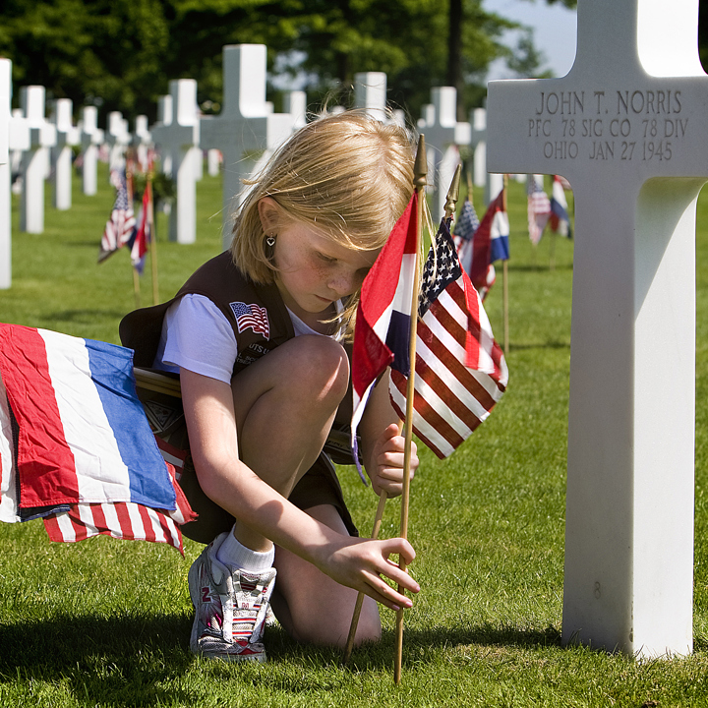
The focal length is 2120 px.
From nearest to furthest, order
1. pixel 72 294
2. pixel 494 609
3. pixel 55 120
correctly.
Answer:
pixel 494 609 → pixel 72 294 → pixel 55 120

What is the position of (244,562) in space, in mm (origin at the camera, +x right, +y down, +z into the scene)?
(-266, 508, 5141)

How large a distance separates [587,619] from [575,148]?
1.14 metres

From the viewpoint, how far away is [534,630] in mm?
5504

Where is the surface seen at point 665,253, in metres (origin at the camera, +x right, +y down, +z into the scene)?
(0.72, -0.23, 4.88)

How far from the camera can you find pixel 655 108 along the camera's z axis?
4.69 metres

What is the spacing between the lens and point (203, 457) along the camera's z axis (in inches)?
181

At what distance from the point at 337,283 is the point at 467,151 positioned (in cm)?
4036

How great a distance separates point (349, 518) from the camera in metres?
5.89

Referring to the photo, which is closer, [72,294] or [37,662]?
[37,662]

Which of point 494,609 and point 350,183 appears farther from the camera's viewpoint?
point 494,609

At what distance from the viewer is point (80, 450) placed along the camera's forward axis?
4.40 meters

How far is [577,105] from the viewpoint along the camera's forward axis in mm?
4914

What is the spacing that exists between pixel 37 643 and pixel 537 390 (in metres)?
7.60

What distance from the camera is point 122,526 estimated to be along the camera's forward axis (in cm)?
435

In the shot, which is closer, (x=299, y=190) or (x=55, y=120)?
(x=299, y=190)

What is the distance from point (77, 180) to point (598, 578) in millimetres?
75983

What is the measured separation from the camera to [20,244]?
31109 mm

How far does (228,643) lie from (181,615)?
720 mm

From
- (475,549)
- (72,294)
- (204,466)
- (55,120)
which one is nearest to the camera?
(204,466)

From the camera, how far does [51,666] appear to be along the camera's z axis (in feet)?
16.4

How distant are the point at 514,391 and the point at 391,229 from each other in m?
7.78

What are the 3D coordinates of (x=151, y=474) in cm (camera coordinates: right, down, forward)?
(-43, 26, 453)
